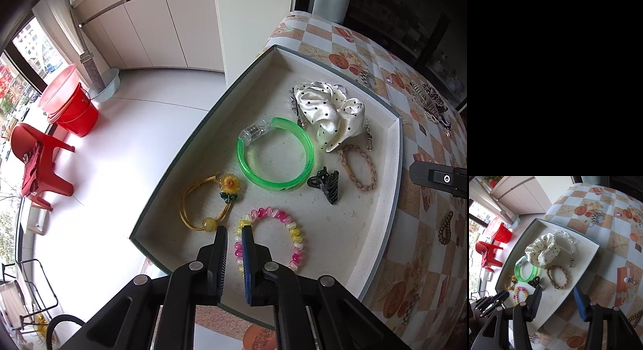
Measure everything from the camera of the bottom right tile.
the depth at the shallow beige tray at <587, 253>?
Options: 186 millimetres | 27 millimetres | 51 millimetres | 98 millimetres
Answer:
186 millimetres
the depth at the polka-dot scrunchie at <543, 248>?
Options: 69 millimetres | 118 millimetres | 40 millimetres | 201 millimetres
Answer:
201 millimetres
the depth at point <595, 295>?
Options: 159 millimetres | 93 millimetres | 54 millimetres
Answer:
159 millimetres
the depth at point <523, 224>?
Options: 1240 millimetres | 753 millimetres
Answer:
1240 millimetres
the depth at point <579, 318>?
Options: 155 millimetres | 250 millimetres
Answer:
155 millimetres
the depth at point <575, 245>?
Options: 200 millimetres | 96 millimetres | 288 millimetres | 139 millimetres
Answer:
200 millimetres
